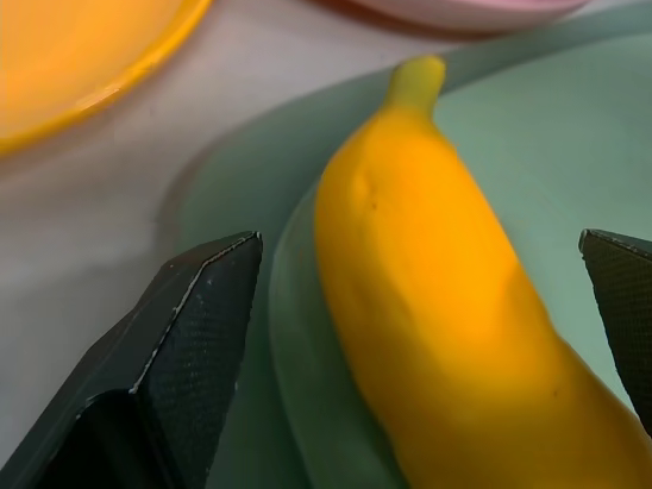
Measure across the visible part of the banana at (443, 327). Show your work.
True span ≈ 3.9 cm
Endpoints: (353, 377), (529, 280)
Span in the image = √((529 - 353)² + (377 - 280)²) = 201 px
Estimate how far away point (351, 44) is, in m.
0.17
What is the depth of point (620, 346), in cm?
8.9
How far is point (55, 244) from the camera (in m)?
0.11
